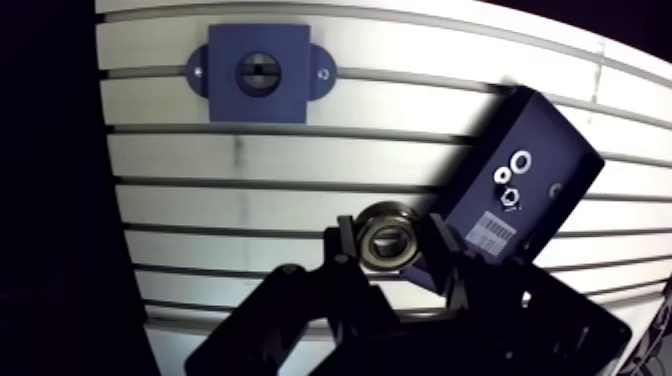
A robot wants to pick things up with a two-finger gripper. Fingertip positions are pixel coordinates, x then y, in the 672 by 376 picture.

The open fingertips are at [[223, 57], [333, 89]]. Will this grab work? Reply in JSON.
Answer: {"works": false, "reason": "finger_hits_object"}

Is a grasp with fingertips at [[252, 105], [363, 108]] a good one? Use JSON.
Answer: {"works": false, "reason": "finger_hits_object"}

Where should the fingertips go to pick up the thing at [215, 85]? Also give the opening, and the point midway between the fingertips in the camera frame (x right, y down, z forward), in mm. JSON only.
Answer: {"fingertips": [[203, 71], [318, 74]], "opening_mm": 90, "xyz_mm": [-47, -92, 282]}

